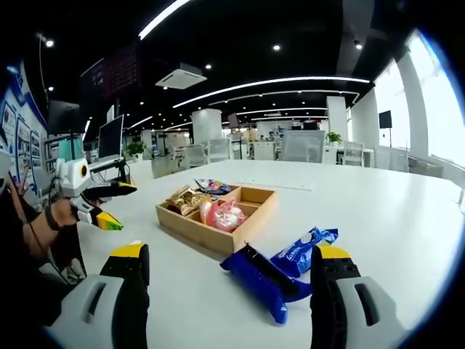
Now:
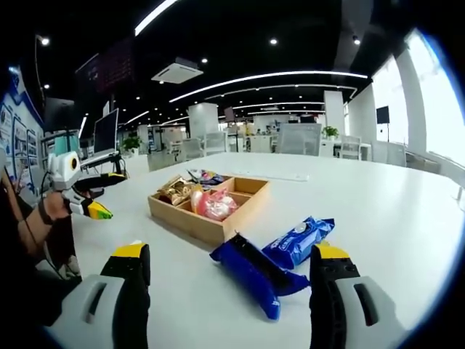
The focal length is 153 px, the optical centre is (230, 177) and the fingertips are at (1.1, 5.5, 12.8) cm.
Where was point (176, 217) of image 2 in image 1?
[185, 227]
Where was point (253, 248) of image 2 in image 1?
[262, 258]
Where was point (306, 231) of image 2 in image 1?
[311, 241]
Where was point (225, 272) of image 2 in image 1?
[235, 281]
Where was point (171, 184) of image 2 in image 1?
[180, 194]
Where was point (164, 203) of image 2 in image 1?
[173, 212]
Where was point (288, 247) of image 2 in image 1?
[294, 257]
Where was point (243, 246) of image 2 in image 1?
[253, 257]
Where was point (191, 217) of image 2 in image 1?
[201, 228]
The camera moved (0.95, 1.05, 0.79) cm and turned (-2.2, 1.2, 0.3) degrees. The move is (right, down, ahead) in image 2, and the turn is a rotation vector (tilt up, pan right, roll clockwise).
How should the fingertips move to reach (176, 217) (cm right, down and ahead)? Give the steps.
Match in image 1: (185, 227)
Lens distortion: small
Without the rotation = (185, 227) rotated by (2.2, -1.2, -0.3) degrees = (182, 221)
Parallax in x = 182 - 176 = 6 px, too small to triangulate
Depth ~ 24.9 cm
Right of the camera ~ -9.5 cm
Down from the camera ~ 7.1 cm
From the fingertips = (right, down, depth) - fingertips = (-9.5, 7.1, 24.9) - (1.1, 5.5, 12.8) = (-10.6, 1.6, 12.1) cm
Is that point where the fingertips would close? no
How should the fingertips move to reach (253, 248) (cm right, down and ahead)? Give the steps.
Match in image 1: (262, 258)
Lens distortion: too large to triangulate
Depth ~ 14.5 cm
Right of the camera ~ 2.3 cm
Down from the camera ~ 7.3 cm
From the fingertips = (right, down, depth) - fingertips = (2.3, 7.3, 14.5) - (1.1, 5.5, 12.8) = (1.2, 1.8, 1.7) cm
Is that point where the fingertips would close? no
